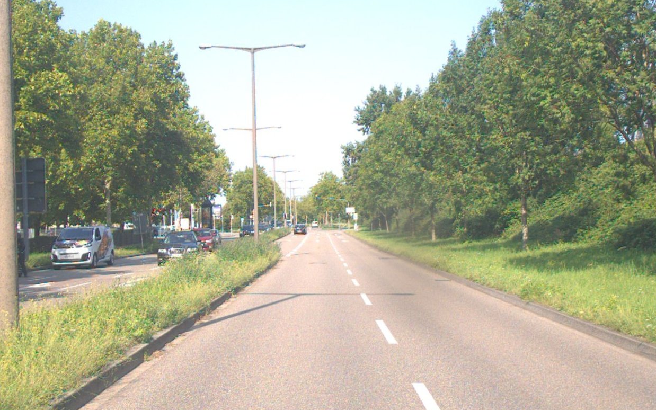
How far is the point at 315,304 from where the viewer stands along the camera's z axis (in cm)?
1746

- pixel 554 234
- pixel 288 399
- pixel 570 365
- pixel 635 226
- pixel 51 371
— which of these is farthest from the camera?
pixel 554 234

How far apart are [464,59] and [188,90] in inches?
1160

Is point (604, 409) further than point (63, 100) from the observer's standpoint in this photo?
No

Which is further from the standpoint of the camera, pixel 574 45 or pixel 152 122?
pixel 152 122

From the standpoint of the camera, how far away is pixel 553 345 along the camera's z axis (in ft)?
37.6

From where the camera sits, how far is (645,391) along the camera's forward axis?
8.31m

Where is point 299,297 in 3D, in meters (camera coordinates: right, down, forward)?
(-0.65, 1.99, 19.25)

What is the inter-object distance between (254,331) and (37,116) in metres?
23.2

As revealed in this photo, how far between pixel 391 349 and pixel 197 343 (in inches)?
102

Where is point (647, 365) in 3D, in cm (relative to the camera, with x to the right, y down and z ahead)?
(370, 177, 994)

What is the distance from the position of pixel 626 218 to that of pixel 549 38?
38.4 ft

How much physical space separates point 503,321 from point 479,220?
4480 cm

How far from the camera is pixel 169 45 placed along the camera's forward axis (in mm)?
59811

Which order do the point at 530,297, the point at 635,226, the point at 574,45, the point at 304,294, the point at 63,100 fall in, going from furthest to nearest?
1. the point at 63,100
2. the point at 635,226
3. the point at 304,294
4. the point at 574,45
5. the point at 530,297

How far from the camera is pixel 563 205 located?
155 feet

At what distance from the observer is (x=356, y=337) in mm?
12287

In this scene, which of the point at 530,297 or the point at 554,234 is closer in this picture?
the point at 530,297

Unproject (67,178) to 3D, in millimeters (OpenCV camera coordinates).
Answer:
(-17522, -1703, 57216)

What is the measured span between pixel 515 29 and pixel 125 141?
3837 cm

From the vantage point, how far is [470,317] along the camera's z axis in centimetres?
1517

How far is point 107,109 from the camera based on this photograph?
5658 cm

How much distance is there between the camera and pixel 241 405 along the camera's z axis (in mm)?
7451
